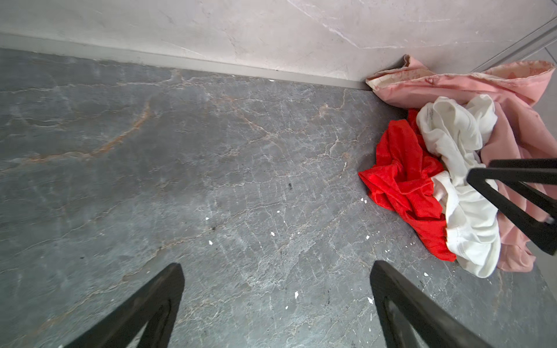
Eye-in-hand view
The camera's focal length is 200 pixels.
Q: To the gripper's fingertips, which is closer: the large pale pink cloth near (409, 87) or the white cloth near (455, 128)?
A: the white cloth
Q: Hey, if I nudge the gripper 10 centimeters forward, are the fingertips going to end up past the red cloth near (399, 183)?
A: no
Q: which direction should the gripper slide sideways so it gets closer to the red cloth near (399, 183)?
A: right
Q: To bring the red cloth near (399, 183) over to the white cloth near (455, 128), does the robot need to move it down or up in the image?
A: up
